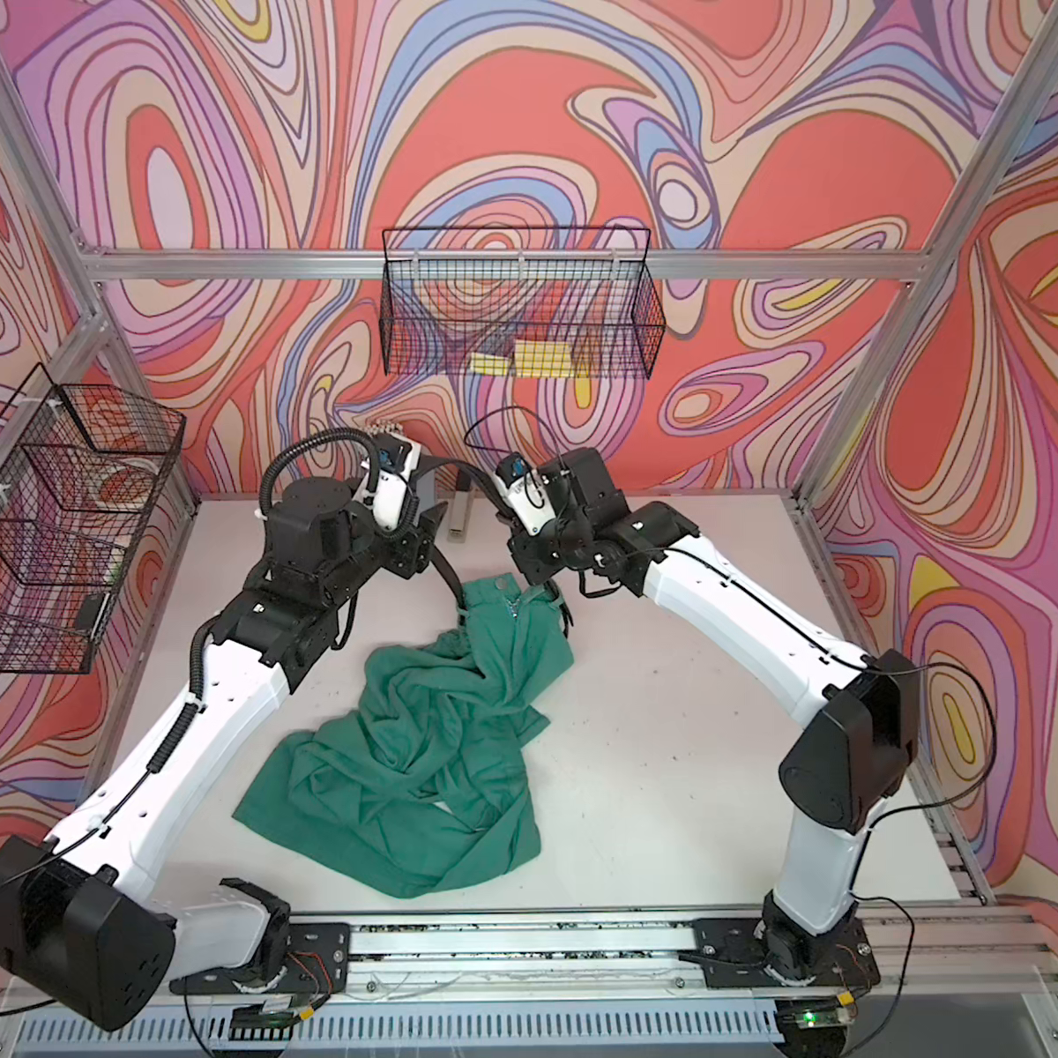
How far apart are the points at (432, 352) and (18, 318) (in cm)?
55.6
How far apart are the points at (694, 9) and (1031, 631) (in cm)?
82.1
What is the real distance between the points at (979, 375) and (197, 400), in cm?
116.0
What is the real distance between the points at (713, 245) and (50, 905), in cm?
105.4
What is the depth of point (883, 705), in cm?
48.7
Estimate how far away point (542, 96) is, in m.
0.79
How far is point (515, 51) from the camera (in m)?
0.76
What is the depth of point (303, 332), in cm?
102.0
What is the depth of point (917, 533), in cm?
96.1
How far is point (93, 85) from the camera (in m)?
0.76
